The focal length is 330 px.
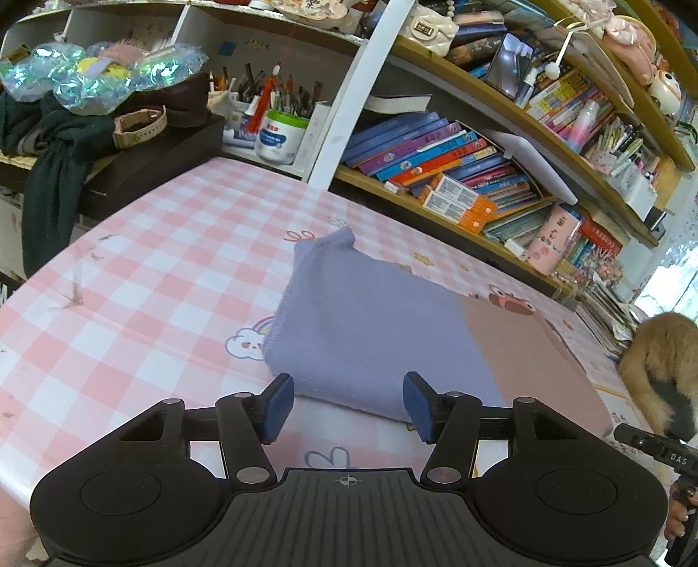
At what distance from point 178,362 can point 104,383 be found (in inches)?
2.02

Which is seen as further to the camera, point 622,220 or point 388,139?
point 622,220

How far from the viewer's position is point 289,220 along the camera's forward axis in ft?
1.35

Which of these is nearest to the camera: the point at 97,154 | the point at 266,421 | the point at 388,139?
the point at 266,421

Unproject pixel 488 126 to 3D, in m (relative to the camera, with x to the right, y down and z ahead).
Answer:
(0.321, -0.407, 0.627)

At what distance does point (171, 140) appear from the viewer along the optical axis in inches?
14.89

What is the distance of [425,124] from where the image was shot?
0.59 m

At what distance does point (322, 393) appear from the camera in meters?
0.20

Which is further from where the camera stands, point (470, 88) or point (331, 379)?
point (470, 88)

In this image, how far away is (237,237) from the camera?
0.33 meters

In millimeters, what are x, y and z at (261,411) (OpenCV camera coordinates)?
(-29, 36, 100)

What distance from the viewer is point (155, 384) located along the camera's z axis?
6.36 inches

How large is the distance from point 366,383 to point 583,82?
2.713ft

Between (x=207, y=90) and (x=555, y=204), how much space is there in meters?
0.77

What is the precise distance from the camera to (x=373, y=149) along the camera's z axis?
0.62 m

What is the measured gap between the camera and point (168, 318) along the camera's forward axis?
0.20 metres

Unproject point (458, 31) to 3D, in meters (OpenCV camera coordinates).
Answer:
(0.214, -0.534, 0.451)

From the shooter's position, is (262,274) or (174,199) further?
(174,199)

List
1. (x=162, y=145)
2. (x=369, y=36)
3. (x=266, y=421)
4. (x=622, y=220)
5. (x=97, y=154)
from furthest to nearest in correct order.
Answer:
(x=622, y=220), (x=369, y=36), (x=162, y=145), (x=97, y=154), (x=266, y=421)

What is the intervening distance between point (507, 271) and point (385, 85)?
1.706 ft

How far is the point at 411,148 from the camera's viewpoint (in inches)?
24.15

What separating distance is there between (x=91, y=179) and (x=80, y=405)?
30.0cm

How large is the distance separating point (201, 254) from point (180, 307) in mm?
79
